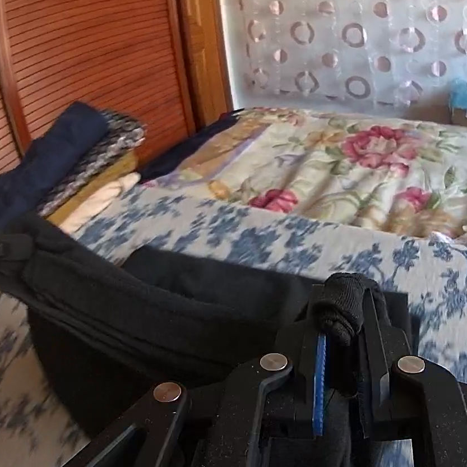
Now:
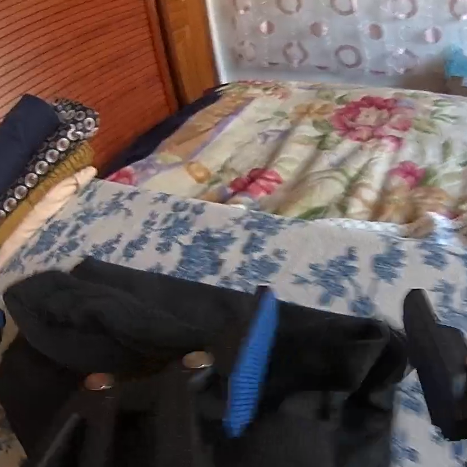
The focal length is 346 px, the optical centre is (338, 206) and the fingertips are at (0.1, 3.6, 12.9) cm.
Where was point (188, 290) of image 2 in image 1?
[243, 271]
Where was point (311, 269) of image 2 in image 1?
[344, 259]
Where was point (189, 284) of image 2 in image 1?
[244, 267]
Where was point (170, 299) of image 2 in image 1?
[225, 279]
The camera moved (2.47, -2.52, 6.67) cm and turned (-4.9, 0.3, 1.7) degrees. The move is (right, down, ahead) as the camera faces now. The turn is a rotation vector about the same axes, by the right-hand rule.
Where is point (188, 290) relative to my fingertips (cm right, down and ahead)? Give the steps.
In image 1: (243, 271)
Lens distortion: too large to triangulate
Depth ≈ 21.7 cm
Right of the camera ≈ -10.3 cm
Down from the camera ≈ 5.8 cm
Offset = (right, down, depth) − fingertips = (-10.3, 5.8, 21.7) − (0.1, 3.6, 12.9) = (-10.4, 2.2, 8.8) cm
Between the fingers? no
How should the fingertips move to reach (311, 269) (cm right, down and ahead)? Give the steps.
In image 1: (344, 259)
Lens distortion: small
Corrected for the turn = (344, 259) rotated by (4.9, -0.3, -1.7) degrees = (343, 229)
Parallax in y = 229 − 269 = -40 px
Pixels from centre = 229 − 206 = 23 px
Depth = (focal length × move down − pixels from centre × move ahead) ÷ parallax = (346 × (-2.52) − 23 × 6.67) ÷ (-40) = (-871.92 − 153.41) ÷ (-40) = -1025.33 ÷ (-40) = 25.6 cm
Right of the camera = (x − centre x) × depth ÷ focal length = (311 − 338) × 25.6 ÷ 346 = -2.0 cm
Down from the camera = (y − centre y) × depth ÷ focal length = (269 − 206) × 25.6 ÷ 346 = 4.7 cm
Offset = (right, down, depth) − fingertips = (-2.0, 4.7, 25.6) − (0.1, 3.6, 12.9) = (-2.1, 1.1, 12.7) cm
Between the fingers? no
